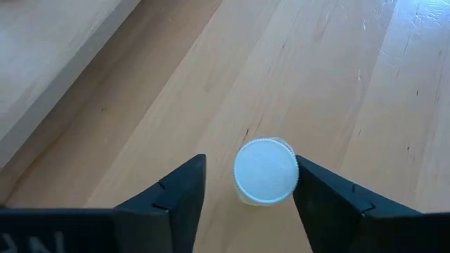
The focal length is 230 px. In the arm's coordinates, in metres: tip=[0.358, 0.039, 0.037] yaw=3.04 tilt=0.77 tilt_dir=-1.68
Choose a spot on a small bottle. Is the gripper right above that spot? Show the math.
Small bottle: at (266, 172)
Going straight down, the gripper lands at: (248, 168)
Gap right in the image ≈ 0.006 m
Gap up in the image ≈ -0.006 m
Image right, in the arm's axes = (cos(yaw), sin(yaw)) = (cos(3.04), sin(3.04)) = (-0.995, 0.101)
Image up, in the arm's axes = (-sin(yaw), cos(yaw)) = (-0.101, -0.995)
Move = gap right × image right + gap up × image up = 0.006 × (-0.995, 0.101) + (-0.006) × (-0.101, -0.995) = (-0.005, 0.007) m
Goal = tip + move = (0.358, 0.039) + (-0.005, 0.007) = (0.353, 0.046) m
Length of the move = √((-0.005)² + 0.007²) = 0.009 m
Lined up (within 0.02 m)? 0.009 < 0.02, so yes
